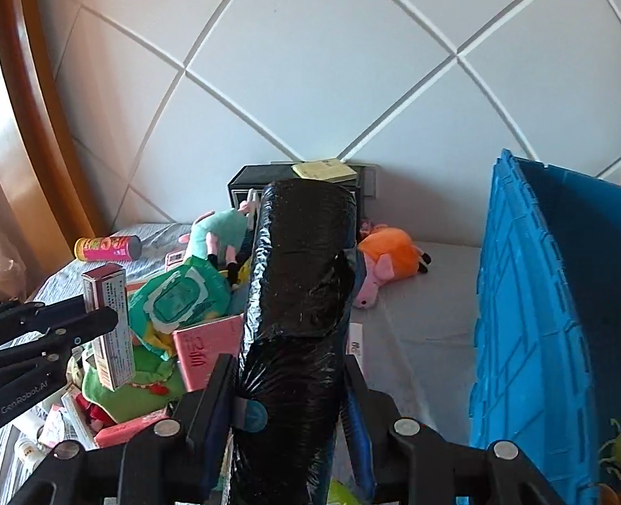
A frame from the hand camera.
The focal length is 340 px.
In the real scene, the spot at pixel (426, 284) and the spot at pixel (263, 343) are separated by 634 mm, point to point.
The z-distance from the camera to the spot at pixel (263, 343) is 100 mm.
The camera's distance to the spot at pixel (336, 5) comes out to 551 mm.
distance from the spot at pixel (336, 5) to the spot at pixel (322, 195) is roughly 646 mm
